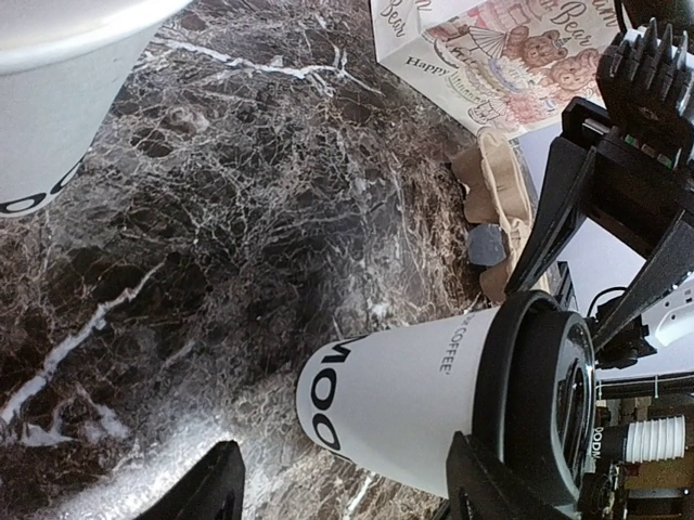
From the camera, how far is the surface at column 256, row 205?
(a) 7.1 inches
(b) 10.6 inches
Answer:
(a) 7.1 inches
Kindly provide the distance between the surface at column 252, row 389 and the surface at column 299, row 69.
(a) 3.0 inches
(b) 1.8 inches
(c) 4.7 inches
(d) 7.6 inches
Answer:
(d) 7.6 inches
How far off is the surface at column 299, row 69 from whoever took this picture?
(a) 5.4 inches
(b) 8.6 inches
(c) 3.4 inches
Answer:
(b) 8.6 inches
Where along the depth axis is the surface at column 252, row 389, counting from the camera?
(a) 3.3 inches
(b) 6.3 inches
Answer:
(b) 6.3 inches
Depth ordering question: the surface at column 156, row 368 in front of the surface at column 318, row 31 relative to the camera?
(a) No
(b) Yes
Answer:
(b) Yes
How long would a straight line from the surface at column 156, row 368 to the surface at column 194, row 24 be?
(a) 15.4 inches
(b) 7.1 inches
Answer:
(b) 7.1 inches
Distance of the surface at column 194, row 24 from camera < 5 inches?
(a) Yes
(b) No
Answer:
(b) No
